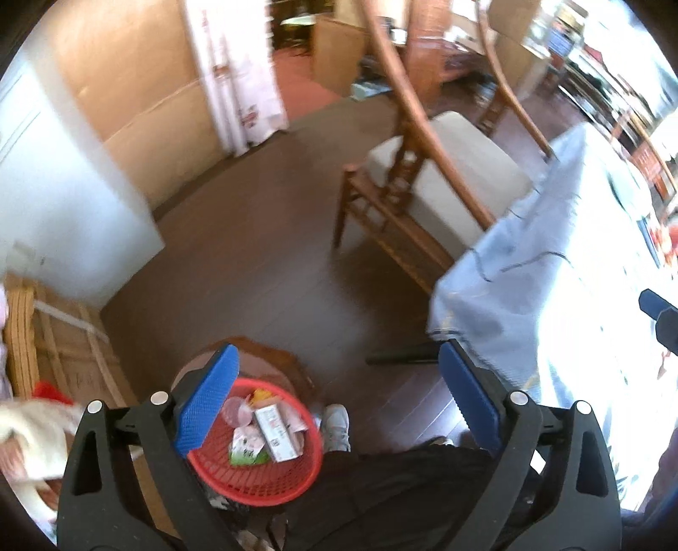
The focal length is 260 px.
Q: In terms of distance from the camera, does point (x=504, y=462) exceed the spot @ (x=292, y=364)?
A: Nope
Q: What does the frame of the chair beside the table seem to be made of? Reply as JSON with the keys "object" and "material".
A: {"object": "chair frame", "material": "wood"}
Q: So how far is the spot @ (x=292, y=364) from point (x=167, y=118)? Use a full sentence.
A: In the real scene, the spot @ (x=292, y=364) and point (x=167, y=118) are separated by 118.7cm, point to point.
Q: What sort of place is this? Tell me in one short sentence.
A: It looks like a cluttered room inside a home.
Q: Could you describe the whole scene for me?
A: A gripper with two blue-padded fingers looks down into a lived-in room with a dark brown floor. A wooden chair with a pale seat stands by a table covered with a light blue cloth, and a red plastic basket holding small packages and scraps sits near the person's foot. A white door or cabinet and a pale patterned curtain are on the far left side, with more furniture and clutter in the background.
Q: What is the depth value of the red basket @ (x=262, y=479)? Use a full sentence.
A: The red basket @ (x=262, y=479) sits 32.7cm from the camera.
